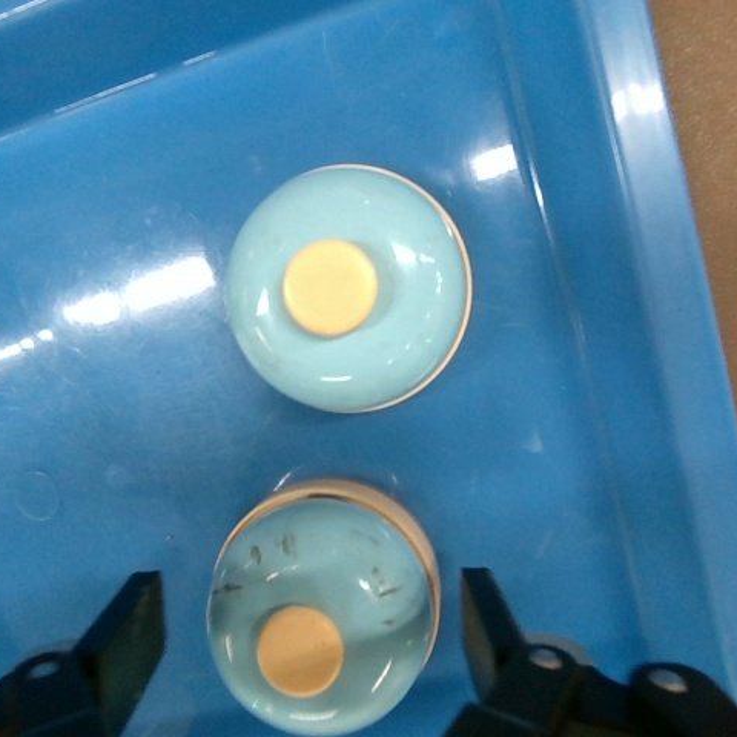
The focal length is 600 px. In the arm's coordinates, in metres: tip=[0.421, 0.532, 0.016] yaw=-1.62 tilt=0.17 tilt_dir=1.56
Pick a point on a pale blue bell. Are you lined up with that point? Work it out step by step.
Pale blue bell: pixel (324, 607)
Going straight down, the gripper lands at: (311, 587)
Error right in the picture ≈ 0.009 m
Error up in the picture ≈ 0.007 m (measured in the arm's xy plane; from this camera angle, the point appears below the landing spot)
Picture right, in the arm's axes = (cos(yaw), sin(yaw)) = (cos(-1.62), sin(-1.62)) = (-0.049, -0.999)
Picture up, in the arm's axes = (-sin(yaw), cos(yaw)) = (0.999, -0.049)
Move = error right × picture right + error up × picture up = 0.009 × (-0.049, -0.999) + 0.007 × (0.999, -0.049) = (0.007, -0.009) m
Goal = tip + move = (0.421, 0.532) + (0.007, -0.009) = (0.428, 0.523) m
Length of the move = √(0.007² + (-0.009)²) = 0.011 m
Lined up (within 0.02 m)? 0.011 < 0.02, so yes
